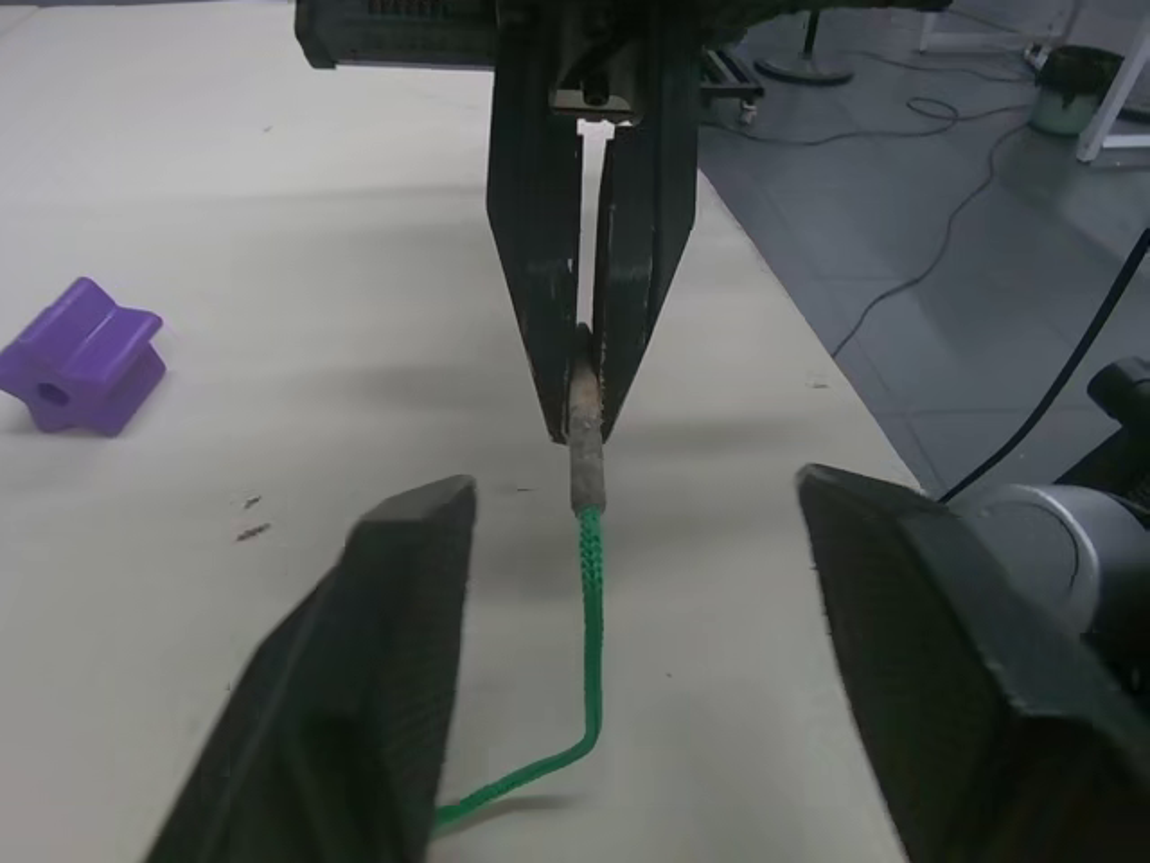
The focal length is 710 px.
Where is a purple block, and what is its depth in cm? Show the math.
Pixel: (81, 364)
Edge pixels: (34, 417), (141, 310)
Size in pixels = sqrt((141 - 34)^2 + (417 - 310)^2) = 151 px
Physical size: about 3.8 cm
Depth = focal length * physical size / size in pixels = 710 * 3.8 / 151 = 17.9 cm
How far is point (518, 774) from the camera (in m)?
0.123
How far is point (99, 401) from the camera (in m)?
0.184
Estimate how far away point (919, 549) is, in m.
0.068
